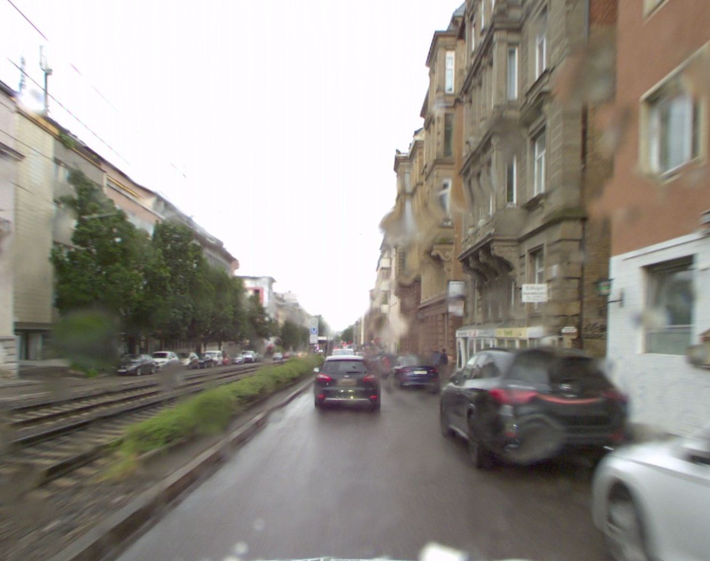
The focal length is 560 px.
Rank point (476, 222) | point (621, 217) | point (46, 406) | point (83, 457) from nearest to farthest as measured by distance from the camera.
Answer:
point (83, 457), point (621, 217), point (46, 406), point (476, 222)

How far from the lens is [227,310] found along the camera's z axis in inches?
2524

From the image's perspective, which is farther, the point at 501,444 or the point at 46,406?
the point at 46,406

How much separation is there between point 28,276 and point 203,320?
25769 mm

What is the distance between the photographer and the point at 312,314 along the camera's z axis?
6097 cm

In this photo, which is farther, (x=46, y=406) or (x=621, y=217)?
(x=46, y=406)

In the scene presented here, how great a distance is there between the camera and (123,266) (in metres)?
35.4

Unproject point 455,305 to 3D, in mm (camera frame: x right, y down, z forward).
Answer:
(4723, 1305, 27151)

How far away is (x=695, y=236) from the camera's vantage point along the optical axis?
32.5 feet

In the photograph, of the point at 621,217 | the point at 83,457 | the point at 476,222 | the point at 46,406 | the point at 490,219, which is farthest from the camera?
the point at 476,222

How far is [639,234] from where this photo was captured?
11786 mm

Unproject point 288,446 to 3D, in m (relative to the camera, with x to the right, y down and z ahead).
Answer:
(-1.04, 2.54, 8.32)

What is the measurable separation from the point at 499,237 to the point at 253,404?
10399 mm

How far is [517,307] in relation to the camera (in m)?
19.3

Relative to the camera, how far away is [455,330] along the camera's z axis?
99.7ft

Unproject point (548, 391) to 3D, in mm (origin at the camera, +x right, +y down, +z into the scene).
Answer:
(2329, 1354, 6866)

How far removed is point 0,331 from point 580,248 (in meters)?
26.0

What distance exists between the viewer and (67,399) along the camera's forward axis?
16369mm

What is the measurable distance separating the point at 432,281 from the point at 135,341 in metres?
31.6

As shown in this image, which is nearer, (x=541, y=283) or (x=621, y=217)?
(x=621, y=217)

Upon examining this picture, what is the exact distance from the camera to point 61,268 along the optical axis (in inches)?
1329

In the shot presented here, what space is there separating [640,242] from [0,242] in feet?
87.2

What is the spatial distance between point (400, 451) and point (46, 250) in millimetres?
36407
